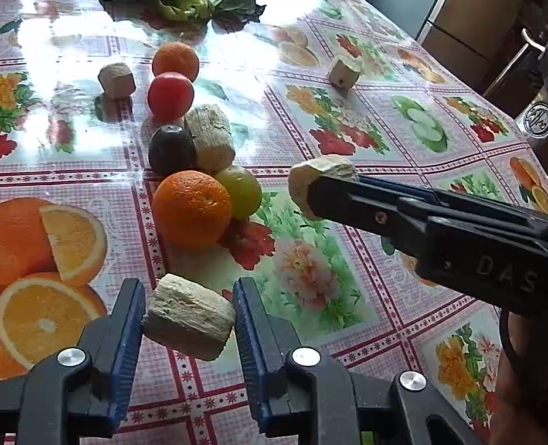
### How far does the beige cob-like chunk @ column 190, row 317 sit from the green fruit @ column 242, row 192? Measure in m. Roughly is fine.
Best guess: 0.09 metres.

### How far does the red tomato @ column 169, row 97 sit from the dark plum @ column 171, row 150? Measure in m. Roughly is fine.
Best guess: 0.05 metres.

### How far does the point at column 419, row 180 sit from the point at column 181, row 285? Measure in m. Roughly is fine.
Best guess: 0.26 metres.

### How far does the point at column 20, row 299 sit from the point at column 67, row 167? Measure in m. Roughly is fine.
Best guess: 0.08 metres.

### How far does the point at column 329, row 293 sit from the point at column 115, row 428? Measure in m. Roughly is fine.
Best guess: 0.14 metres.

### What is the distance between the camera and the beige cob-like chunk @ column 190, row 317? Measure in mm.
109 millimetres from the camera.

